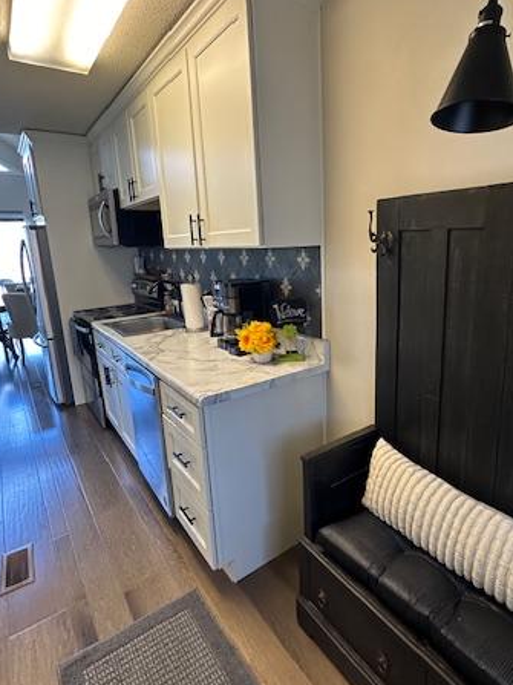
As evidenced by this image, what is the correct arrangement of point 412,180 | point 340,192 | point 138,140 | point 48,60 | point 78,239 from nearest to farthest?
point 412,180 < point 340,192 < point 48,60 < point 138,140 < point 78,239

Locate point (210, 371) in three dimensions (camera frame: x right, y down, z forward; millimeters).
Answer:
(-195, 126, 1786)

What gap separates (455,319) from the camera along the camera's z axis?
1.21m

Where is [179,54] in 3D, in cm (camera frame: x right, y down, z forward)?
(-35, -138, 184)

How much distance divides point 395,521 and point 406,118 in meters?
1.43

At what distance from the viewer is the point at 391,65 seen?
1.33 meters

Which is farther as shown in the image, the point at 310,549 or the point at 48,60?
the point at 48,60

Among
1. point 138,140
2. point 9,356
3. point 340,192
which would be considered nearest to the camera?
point 340,192

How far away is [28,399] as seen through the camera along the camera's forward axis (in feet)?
14.1

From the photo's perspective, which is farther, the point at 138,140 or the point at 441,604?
the point at 138,140

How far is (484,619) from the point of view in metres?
1.00

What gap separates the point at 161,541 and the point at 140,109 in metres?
2.47

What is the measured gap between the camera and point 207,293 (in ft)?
9.34

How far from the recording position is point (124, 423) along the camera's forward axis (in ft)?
8.95

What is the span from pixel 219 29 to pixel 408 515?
6.44ft

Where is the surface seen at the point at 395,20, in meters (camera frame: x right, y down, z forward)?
(0.50, -1.14, 1.28)

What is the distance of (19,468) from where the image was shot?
2.95 metres

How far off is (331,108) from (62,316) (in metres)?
3.13

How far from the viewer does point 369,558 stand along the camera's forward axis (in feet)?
4.14

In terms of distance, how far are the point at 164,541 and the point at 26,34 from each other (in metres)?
2.46

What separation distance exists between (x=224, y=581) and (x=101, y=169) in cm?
320

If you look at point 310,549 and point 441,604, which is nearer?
point 441,604

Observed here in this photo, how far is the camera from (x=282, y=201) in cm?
161
